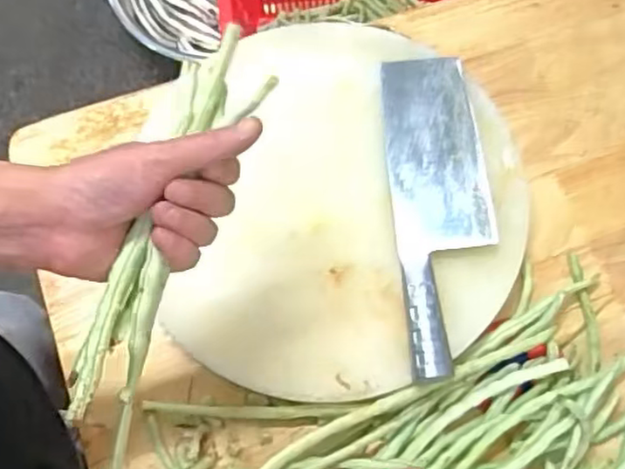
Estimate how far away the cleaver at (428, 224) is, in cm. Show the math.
Endpoints: (411, 61), (451, 373)
Real size ≈ 28.5 cm
Size in the image = sqrt((451 - 411)^2 + (373 - 61)^2) = 315 px
Focal length ≈ 640 px
Distance from the camera = focal length * real size / size in the image = 640 * 28.5 / 315 = 57.9 cm
